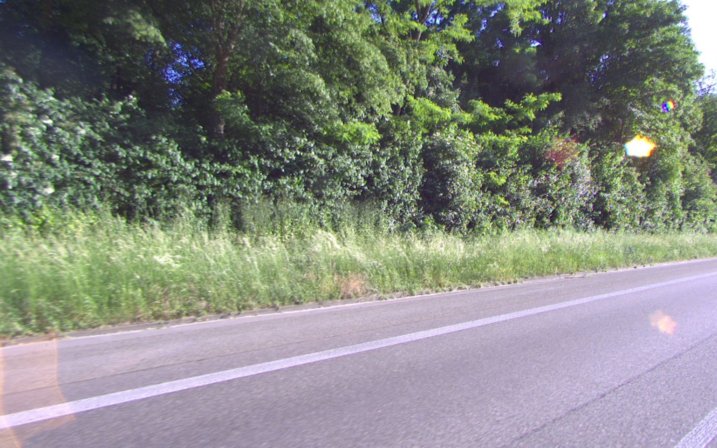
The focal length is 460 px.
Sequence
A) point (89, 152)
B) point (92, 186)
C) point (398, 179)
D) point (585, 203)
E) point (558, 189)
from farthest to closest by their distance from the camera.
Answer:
point (585, 203) > point (558, 189) > point (398, 179) > point (92, 186) > point (89, 152)

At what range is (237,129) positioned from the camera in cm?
1323

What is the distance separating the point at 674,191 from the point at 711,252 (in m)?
8.44

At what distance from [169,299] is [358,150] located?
9.77m

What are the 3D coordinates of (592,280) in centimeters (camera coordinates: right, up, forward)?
(700, -162, 1378)

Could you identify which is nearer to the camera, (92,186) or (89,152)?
(89,152)

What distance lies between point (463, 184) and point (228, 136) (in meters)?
9.54

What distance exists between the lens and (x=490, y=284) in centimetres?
1304

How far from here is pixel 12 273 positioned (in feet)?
21.8

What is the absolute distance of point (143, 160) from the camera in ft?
38.5

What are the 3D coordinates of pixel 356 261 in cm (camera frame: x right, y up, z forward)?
(-4, -85, 1074)

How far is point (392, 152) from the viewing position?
16611 millimetres

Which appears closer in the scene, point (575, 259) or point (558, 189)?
point (575, 259)

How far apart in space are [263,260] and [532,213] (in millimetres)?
16800

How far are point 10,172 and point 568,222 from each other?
2342 centimetres

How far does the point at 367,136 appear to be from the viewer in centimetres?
1568

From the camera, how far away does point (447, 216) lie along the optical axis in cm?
1828

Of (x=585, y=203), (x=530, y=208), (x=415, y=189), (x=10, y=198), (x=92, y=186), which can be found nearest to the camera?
(x=10, y=198)

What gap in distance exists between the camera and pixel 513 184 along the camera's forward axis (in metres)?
20.7

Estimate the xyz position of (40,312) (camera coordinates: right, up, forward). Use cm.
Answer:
(-445, -120, 648)

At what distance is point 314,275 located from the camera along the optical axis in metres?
9.65

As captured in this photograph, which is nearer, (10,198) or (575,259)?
(10,198)

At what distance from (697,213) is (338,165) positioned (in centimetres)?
3604
